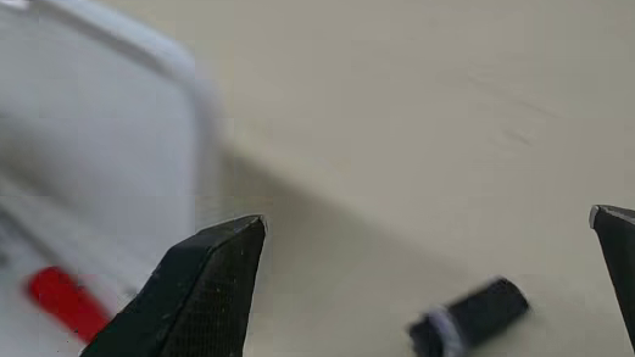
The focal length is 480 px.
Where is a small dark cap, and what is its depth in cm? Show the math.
Position in the image: (468, 319)
Endpoints: (452, 302), (482, 344)
Span in pixels = √((482 - 452)² + (344 - 302)²) = 52 px
True span ≈ 1.6 cm
Distance from the camera = focal length · true span / span in pixels = 480 · 1.6 / 52 = 14.8 cm
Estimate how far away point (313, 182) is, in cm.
20.4
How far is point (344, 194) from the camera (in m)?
0.201
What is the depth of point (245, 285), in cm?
9.0
